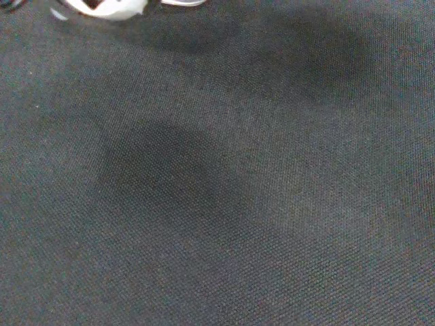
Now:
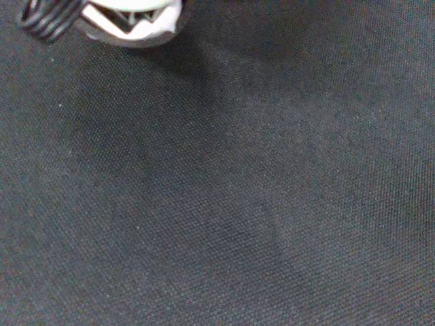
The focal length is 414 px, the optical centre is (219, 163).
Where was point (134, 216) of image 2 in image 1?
[98, 185]
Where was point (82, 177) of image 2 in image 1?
[55, 159]
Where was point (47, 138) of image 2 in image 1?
[27, 132]
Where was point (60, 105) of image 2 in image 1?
[37, 106]
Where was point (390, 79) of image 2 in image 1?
[308, 63]
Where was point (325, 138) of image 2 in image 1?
[254, 114]
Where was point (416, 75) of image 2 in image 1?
[331, 58]
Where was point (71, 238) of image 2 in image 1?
[48, 204]
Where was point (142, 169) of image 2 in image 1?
[104, 149]
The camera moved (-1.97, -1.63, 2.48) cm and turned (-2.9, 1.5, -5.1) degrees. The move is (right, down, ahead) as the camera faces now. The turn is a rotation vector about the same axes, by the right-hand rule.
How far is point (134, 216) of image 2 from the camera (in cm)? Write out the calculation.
In image 1: (98, 185)
Lens distortion: small
With the camera's turn undone = (98, 185) rotated by (2.9, -1.5, 5.1) degrees = (86, 153)
Shift in y = 153 - 216 = -63 px
Pixels from centre = 153 - 163 = -10 px
Depth = (focal length × move down - pixels from centre × move ahead) / shift = (414 × (-1.63) - (-10) × 2.48) / (-63) = (-674.82 - (-24.8)) / (-63) = -650.02 / (-63) = 10.3 cm
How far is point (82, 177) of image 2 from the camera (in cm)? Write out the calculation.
In image 1: (55, 159)
Lens distortion: small
With the camera's turn undone = (55, 159) rotated by (2.9, -1.5, 5.1) degrees = (44, 123)
Shift in y = 123 - 177 = -54 px
Pixels from centre = 123 - 163 = -40 px
Depth = (focal length × move down - pixels from centre × move ahead) / shift = (414 × (-1.63) - (-40) × 2.48) / (-54) = (-674.82 - (-99.2)) / (-54) = -575.62 / (-54) = 10.7 cm
